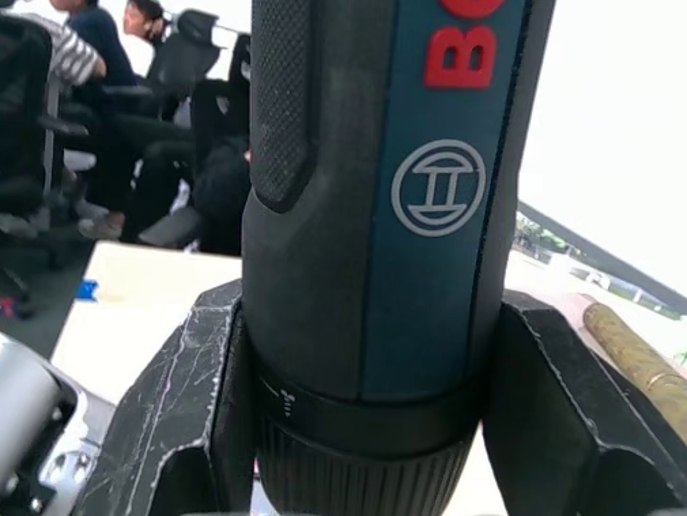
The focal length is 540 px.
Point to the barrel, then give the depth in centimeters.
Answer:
(392, 184), 6.0 centimeters

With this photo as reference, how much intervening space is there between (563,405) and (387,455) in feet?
0.082

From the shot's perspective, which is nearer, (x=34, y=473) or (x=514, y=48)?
(x=514, y=48)

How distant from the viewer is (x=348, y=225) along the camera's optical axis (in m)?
0.062

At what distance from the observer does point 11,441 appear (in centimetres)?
21.1

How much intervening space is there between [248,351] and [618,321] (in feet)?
2.449

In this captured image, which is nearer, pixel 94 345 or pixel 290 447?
pixel 290 447

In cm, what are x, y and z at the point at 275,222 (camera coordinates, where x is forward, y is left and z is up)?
(6.5, 0.8, 0.4)

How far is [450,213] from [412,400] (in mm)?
27

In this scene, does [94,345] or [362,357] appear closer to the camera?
[362,357]

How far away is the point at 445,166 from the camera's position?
2.38 inches

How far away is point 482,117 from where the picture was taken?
60 millimetres

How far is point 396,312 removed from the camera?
0.066 m

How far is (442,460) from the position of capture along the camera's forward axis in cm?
8.0

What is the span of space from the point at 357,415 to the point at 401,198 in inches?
1.20

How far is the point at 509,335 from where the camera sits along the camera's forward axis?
78 mm

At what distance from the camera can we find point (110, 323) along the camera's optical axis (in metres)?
0.504

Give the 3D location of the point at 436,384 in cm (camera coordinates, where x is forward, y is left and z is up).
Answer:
(7.4, -1.3, -1.7)
